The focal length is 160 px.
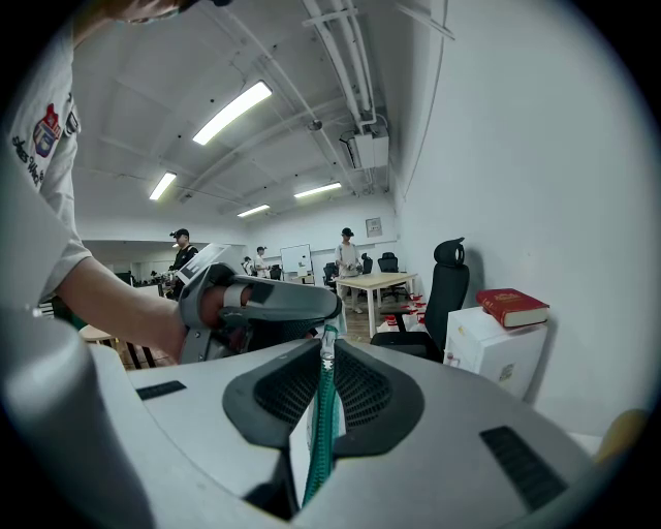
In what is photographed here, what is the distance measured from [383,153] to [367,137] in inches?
22.33

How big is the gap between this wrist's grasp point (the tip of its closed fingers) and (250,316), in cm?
6.9

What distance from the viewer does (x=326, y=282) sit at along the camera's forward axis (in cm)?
492.8

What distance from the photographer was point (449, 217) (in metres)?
1.042

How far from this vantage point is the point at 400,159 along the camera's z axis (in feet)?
7.913

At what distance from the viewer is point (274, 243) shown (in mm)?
5864

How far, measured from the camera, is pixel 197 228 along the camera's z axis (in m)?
4.382

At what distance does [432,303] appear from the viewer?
1006 millimetres

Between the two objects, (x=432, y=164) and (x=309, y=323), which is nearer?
(x=309, y=323)

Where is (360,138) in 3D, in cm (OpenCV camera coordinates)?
(51.8, -190.0, 200.9)

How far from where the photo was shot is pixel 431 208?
1442mm

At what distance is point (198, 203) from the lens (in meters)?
4.323

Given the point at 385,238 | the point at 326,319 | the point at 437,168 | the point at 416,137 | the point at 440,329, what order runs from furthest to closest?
the point at 385,238 > the point at 416,137 > the point at 437,168 > the point at 440,329 > the point at 326,319

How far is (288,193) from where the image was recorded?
15.358 feet

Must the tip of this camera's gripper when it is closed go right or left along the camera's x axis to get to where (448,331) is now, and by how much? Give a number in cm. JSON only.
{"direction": "right", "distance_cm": 54.9}

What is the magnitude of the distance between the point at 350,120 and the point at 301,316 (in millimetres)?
3017

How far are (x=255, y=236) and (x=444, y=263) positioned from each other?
6.532 meters

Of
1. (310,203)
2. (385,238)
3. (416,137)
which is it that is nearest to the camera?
(416,137)

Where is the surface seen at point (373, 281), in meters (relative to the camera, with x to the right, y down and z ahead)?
(0.692, 0.298, 2.279)

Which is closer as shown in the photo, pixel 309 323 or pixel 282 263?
pixel 309 323

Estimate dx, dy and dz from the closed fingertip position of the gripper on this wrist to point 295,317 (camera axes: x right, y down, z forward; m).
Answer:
(-0.020, -0.005, 0.021)

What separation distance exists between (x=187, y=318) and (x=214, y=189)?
5.360 m

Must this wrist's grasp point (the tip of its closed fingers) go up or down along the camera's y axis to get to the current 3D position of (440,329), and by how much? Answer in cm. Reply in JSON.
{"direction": "down", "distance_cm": 35.8}

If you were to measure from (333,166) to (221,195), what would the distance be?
358.0cm

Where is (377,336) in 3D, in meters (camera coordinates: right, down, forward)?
(0.425, 0.633, 1.213)

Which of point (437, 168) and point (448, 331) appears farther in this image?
point (437, 168)

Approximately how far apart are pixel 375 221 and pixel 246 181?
403.9 cm
